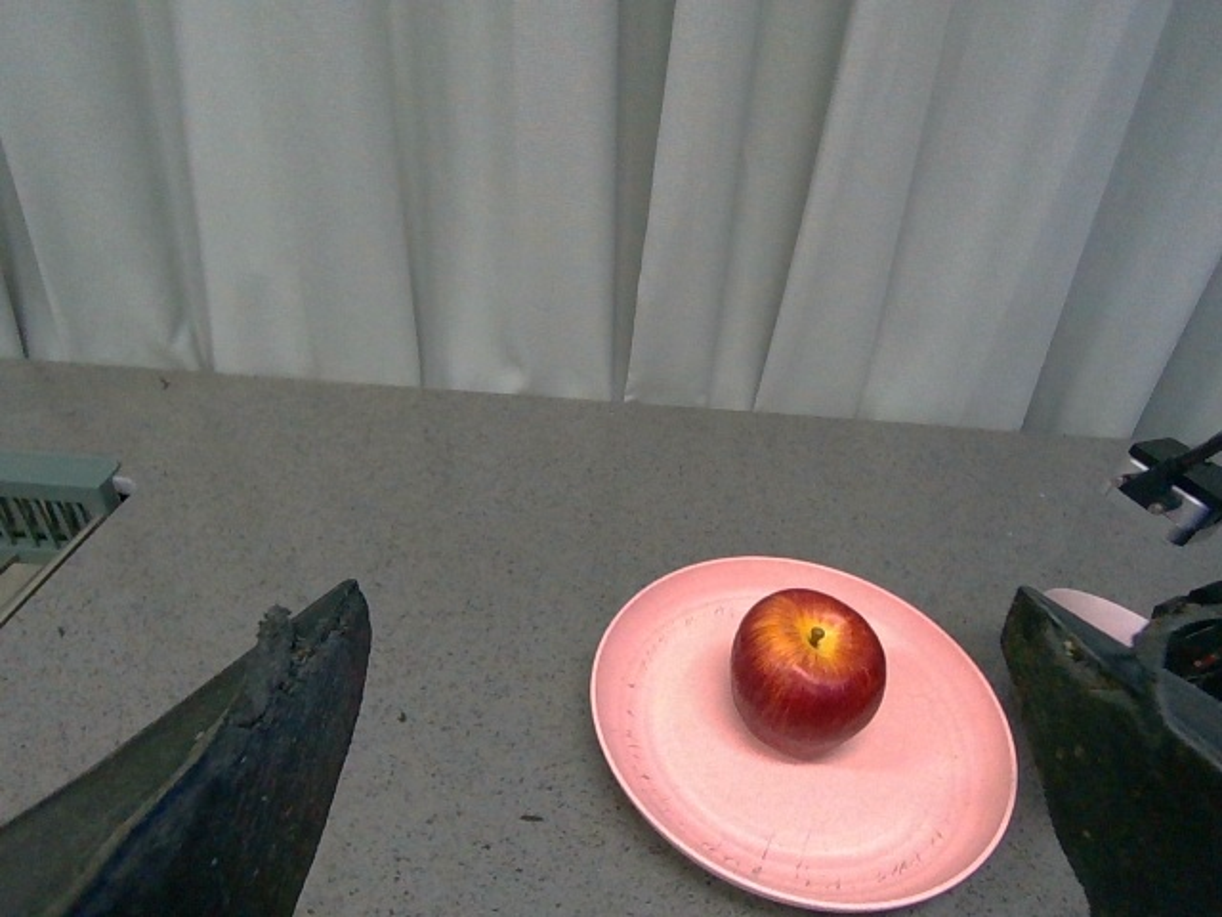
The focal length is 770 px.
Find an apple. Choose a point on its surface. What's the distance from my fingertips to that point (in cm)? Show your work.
Where the fingertips would meet: at (686, 608), depth ≈ 10.2 cm
Apple: at (808, 660), depth ≈ 37.8 cm
Forward = object depth − fingertip depth = 37.8 − 10.2 = 27.6 cm
Right of the fingertips ≈ 8.8 cm
Down from the fingertips ≈ 7.6 cm
Straight-line distance = √(forward² + right² + down²) = √(27.6² + 8.8² + 7.6²) = 29.9 cm
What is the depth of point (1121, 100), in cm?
58.6
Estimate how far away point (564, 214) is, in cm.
65.0
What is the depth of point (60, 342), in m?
0.735
